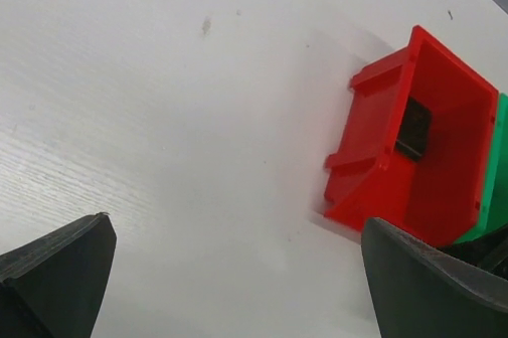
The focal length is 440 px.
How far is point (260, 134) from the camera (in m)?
0.379
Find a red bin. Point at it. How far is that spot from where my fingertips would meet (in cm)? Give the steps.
Where the fingertips would meet: pixel (235, 226), depth ≈ 14.9 cm
Red bin: pixel (407, 162), depth ≈ 45.7 cm
Ahead = object depth - fingertip depth = 45.7 - 14.9 = 30.8 cm
Right of the fingertips ≈ 17.1 cm
Down from the fingertips ≈ -3.3 cm
Total distance = sqrt(ahead^2 + right^2 + down^2) = sqrt(30.8^2 + 17.1^2 + (-3.3)^2) = 35.4 cm
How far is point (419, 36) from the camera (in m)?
0.378
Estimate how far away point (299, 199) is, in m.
0.390
